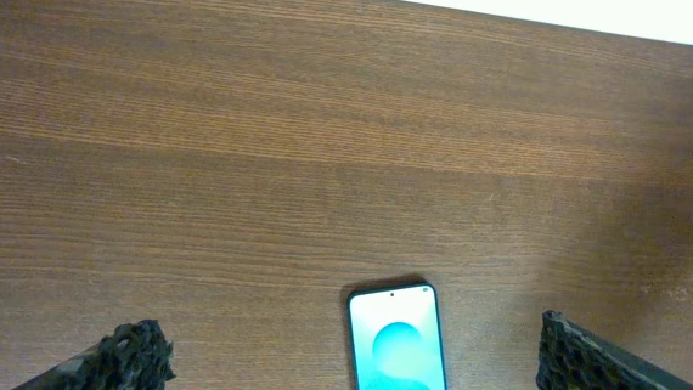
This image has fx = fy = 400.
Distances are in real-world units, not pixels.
Operator: Length of the straight line joining the spot at pixel (452,116) and the spot at pixel (558,106)? Reply in plain English.
Robot: The actual distance between the spot at pixel (452,116) and the spot at pixel (558,106) is close to 109 millimeters.
Operator: What's the range from the camera to the spot at pixel (444,290)? Reply in plain English.
Robot: Relative to the camera, the spot at pixel (444,290) sits at a depth of 341 millimeters.
Operator: Tell me how far into the scene the spot at pixel (147,120) sits, measured from the camera. Reply in plain English.
Robot: The distance between the lens and the spot at pixel (147,120) is 314 millimeters.
Operator: Please report the distance between the lens and the spot at pixel (452,116). Reply in plain English.
Robot: The spot at pixel (452,116) appears at a camera distance of 353 millimeters.
Operator: Depth reading at the spot at pixel (341,100)? Reply in plain English.
Robot: The depth of the spot at pixel (341,100) is 339 millimeters.
